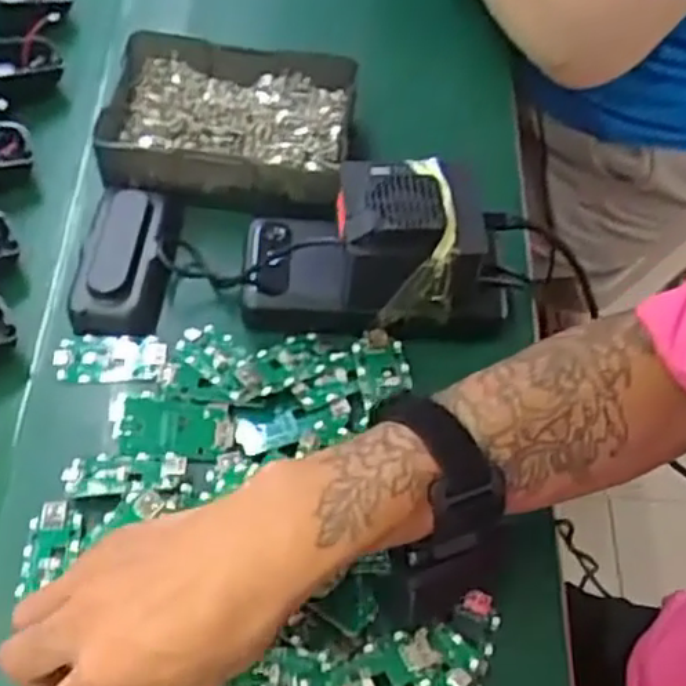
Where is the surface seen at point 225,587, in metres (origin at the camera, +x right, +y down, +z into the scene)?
(-0.046, 0.096, 0.326)

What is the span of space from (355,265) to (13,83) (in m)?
0.310

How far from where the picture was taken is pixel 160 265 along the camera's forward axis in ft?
1.698

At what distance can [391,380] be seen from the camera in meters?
0.495

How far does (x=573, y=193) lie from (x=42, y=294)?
47.1 centimetres

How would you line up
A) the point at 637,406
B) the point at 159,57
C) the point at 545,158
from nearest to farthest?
1. the point at 637,406
2. the point at 159,57
3. the point at 545,158

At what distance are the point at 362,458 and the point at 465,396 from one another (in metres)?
0.061

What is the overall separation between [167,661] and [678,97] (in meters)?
0.637

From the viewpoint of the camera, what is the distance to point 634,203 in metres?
0.819

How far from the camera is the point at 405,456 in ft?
1.174

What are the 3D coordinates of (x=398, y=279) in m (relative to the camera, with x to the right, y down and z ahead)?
(0.030, -0.034, 0.495)

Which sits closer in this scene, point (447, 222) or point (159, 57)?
point (447, 222)

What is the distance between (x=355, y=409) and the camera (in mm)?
484

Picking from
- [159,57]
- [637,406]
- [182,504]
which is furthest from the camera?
[159,57]

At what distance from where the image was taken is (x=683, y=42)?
710 mm

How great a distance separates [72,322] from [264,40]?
357 millimetres

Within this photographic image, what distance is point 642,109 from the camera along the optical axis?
2.473 feet

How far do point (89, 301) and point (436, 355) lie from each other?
0.696ft

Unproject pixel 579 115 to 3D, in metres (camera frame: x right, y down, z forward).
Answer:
(0.190, -0.182, 0.747)

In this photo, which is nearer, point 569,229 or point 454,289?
point 454,289

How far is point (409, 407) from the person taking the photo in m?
0.389

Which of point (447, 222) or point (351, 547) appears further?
point (447, 222)

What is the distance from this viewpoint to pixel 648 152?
2.516 ft
